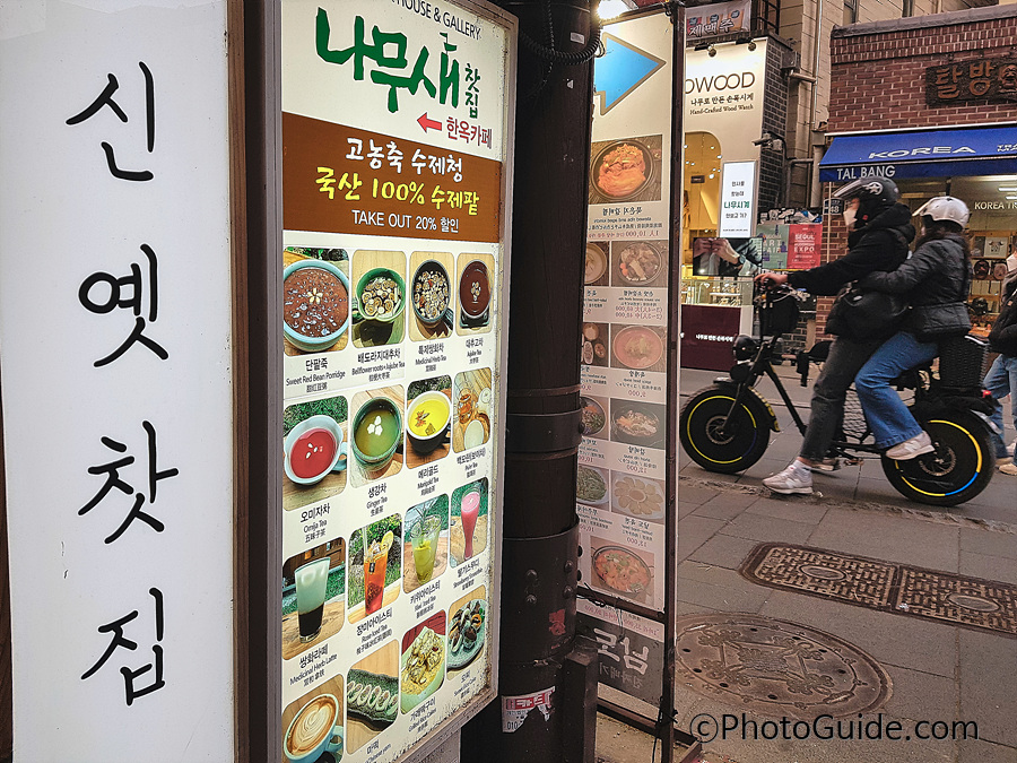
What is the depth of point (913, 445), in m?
4.032
